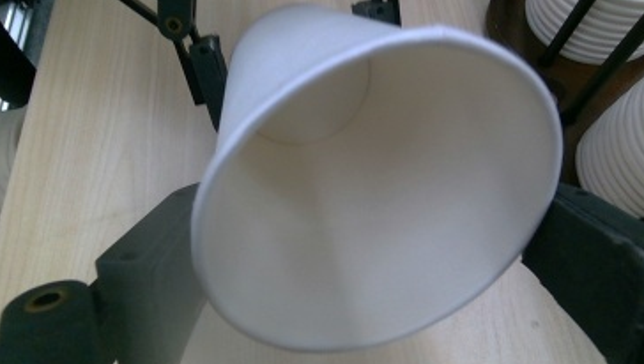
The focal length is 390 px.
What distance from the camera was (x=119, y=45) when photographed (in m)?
0.27

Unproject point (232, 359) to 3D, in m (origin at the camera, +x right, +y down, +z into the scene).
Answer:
(-0.042, 0.084, 0.183)

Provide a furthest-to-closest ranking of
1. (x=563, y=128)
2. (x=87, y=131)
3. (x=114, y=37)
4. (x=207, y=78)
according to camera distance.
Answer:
1. (x=114, y=37)
2. (x=87, y=131)
3. (x=563, y=128)
4. (x=207, y=78)

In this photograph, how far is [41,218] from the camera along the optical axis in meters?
0.22

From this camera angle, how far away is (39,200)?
22.6 centimetres

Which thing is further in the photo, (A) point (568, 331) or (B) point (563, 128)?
(B) point (563, 128)

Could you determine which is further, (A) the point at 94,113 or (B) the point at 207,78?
(A) the point at 94,113

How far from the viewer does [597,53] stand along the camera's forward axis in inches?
7.85

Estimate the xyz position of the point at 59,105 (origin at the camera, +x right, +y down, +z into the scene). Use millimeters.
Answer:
(-168, -49, 251)

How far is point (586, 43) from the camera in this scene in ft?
0.64

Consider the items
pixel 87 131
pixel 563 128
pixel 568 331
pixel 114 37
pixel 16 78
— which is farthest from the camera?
pixel 16 78

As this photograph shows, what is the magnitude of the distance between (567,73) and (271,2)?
19.3cm

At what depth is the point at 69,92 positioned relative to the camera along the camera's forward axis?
0.834 feet

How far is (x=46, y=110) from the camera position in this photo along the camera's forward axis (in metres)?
0.25

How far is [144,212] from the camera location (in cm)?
21.6

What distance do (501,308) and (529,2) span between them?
0.18 meters

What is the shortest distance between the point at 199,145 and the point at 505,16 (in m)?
0.20

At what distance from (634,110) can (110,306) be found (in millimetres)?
185

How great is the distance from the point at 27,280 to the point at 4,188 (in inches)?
5.62

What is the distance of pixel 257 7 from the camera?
0.27 m

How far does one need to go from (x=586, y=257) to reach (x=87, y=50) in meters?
0.31

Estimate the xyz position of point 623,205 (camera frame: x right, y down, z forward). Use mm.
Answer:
(131, 10, 159)
